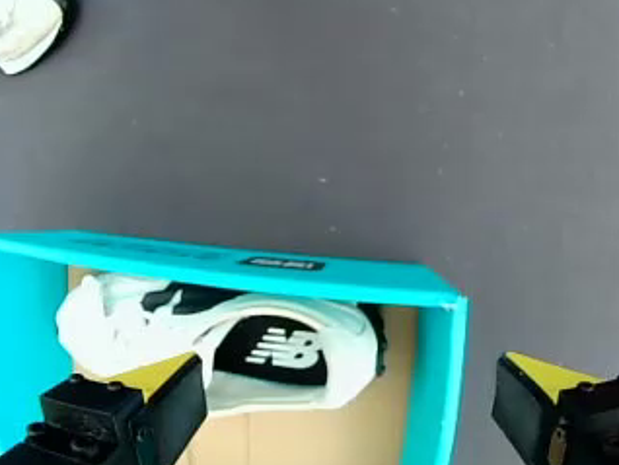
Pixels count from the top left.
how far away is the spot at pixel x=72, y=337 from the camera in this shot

about 31.0 centimetres

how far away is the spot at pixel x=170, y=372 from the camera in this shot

about 9.7 centimetres

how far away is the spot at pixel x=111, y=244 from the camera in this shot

about 30.2 centimetres

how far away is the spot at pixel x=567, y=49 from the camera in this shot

about 31.2 centimetres

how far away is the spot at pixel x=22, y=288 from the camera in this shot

about 31.9 centimetres

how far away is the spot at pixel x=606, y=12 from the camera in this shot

about 30.1 centimetres

